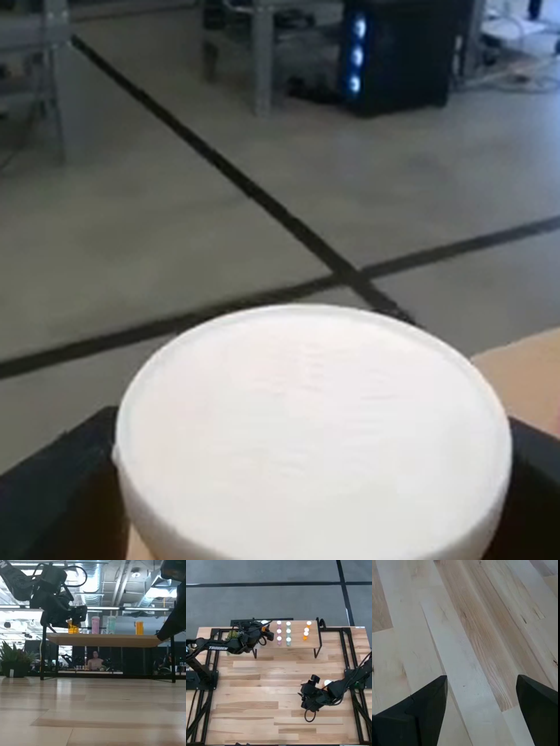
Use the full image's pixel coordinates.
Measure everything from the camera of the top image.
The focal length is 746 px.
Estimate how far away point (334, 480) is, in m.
0.081
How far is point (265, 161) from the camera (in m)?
2.710
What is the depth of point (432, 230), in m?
2.279
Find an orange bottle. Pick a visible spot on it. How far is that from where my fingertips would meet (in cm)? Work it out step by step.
Where the fingertips would meet: at (290, 437), depth: about 11.0 cm
Orange bottle: at (306, 464), depth: about 8.3 cm
Ahead = object depth - fingertip depth = 8.3 - 11.0 = -2.7 cm
Right of the fingertips: about -0.1 cm
Down from the fingertips: about -0.2 cm
Straight-line distance = sqrt(ahead^2 + right^2 + down^2) = sqrt((-2.7)^2 + (-0.1)^2 + (-0.2)^2) = 2.7 cm
